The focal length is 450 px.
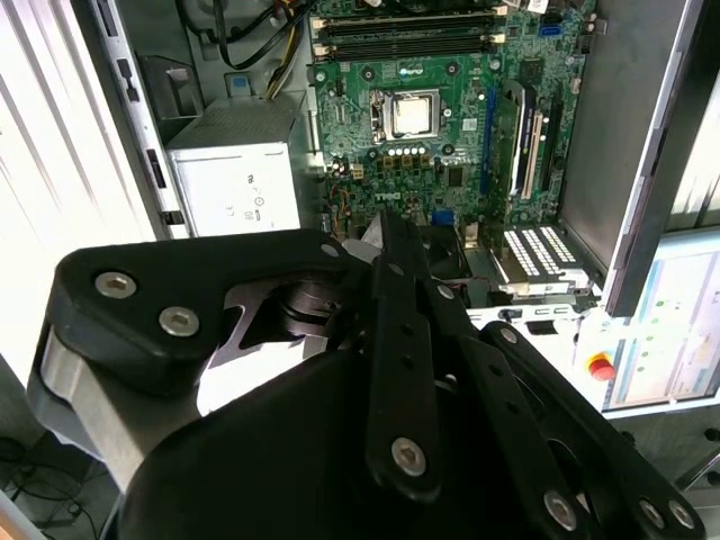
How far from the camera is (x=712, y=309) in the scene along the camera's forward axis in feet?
1.759

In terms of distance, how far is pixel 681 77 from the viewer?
0.858ft

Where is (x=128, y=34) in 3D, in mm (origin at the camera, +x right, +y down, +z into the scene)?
(-131, -133, 251)

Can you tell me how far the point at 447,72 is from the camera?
1.314 ft

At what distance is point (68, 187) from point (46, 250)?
9.7cm

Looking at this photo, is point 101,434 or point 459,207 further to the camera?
point 459,207

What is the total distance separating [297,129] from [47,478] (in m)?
2.392

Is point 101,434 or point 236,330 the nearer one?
point 101,434

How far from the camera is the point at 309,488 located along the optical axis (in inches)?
2.42

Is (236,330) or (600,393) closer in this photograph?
(236,330)

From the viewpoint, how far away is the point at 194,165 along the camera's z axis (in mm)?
299

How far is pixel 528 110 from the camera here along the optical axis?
0.351 metres

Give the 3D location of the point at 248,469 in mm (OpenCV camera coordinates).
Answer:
(-15, 27, 60)

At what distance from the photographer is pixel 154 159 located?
287mm

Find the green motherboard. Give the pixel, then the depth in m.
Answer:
[428,101], 0.410 m

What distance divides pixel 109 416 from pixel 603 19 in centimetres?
44.3

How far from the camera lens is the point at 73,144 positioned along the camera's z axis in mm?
451

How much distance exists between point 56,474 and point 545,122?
2471 millimetres
